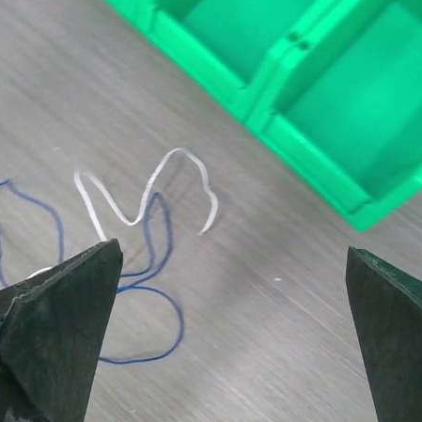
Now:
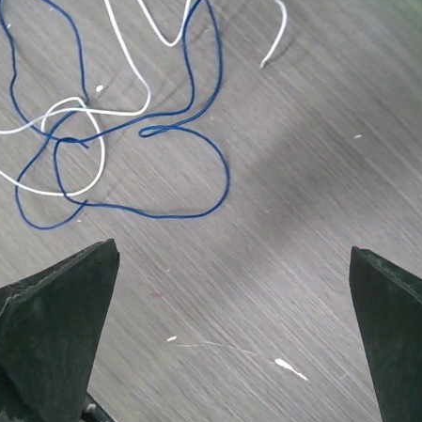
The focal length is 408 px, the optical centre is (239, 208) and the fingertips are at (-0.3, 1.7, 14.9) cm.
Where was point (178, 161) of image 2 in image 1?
[139, 312]
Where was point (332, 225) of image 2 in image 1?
[268, 351]
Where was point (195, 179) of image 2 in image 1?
[155, 326]
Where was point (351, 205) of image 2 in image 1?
[280, 333]
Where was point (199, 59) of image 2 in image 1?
[152, 232]
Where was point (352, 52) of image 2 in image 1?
[265, 220]
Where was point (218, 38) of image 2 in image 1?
[167, 216]
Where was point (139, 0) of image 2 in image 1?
[105, 192]
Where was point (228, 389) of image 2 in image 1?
out of view
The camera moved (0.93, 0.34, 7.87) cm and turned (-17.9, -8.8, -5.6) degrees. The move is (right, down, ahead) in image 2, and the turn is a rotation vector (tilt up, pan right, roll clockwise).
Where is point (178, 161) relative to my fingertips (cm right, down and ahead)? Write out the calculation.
In image 1: (139, 312)
Lens distortion: small
Corrected for the turn = (139, 312) rotated by (17.9, 8.8, 5.6) degrees = (203, 175)
Shift in x = 203 - 178 = 25 px
Pixels from centre = 203 - 239 = -36 px
Depth = (focal length × move right - pixels from centre × move ahead) / shift = (408 × 0.93 - (-36) × 7.87) / 25 = (379.44 - (-283.32)) / 25 = 662.76 / 25 = 26.5 cm
Right of the camera = (x - centre x) × depth / focal length = (178 - 239) × 26.5 / 408 = -4.0 cm
Down from the camera = (y - centre y) × depth / focal length = (161 - 208) × 26.5 / 408 = -3.1 cm
Offset = (right, down, depth) - fingertips = (-4.0, -3.1, 26.5) - (-0.3, 1.7, 14.9) = (-3.7, -4.8, 11.6) cm
Is that point where the fingertips would close? no
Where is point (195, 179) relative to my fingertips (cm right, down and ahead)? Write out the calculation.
In image 1: (155, 326)
Lens distortion: small, but the point shifts too little to triangulate reliably
Estimated depth ≈ 27.4 cm
Right of the camera = (x - centre x) × depth / focal length = (195 - 239) × 27.4 / 408 = -3.0 cm
Down from the camera = (y - centre y) × depth / focal length = (179 - 208) × 27.4 / 408 = -1.9 cm
Offset = (right, down, depth) - fingertips = (-3.0, -1.9, 27.4) - (-0.3, 1.7, 14.9) = (-2.7, -3.6, 12.5) cm
Is that point where the fingertips would close? no
